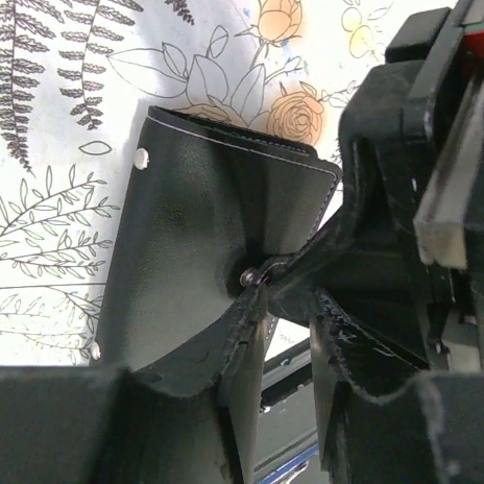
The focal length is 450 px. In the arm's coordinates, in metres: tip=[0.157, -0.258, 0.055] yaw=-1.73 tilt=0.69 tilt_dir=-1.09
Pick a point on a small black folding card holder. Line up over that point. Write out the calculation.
Small black folding card holder: at (230, 192)
Where the gripper would land: (240, 255)
Offset right in the picture ≈ -0.003 m
Offset up in the picture ≈ 0.027 m
Picture right, in the arm's axes = (cos(yaw), sin(yaw)) = (cos(-1.73), sin(-1.73)) = (-0.159, -0.987)
Picture up, in the arm's axes = (-sin(yaw), cos(yaw)) = (0.987, -0.159)
Move = offset right × picture right + offset up × picture up = -0.003 × (-0.159, -0.987) + 0.027 × (0.987, -0.159) = (0.027, -0.001) m
New position = tip + move = (0.157, -0.258) + (0.027, -0.001) = (0.184, -0.259) m
Distance to move = √(0.027² + (-0.001)²) = 0.027 m
Already lined up (within 0.02 m)? 0.027 ≥ 0.02, so no
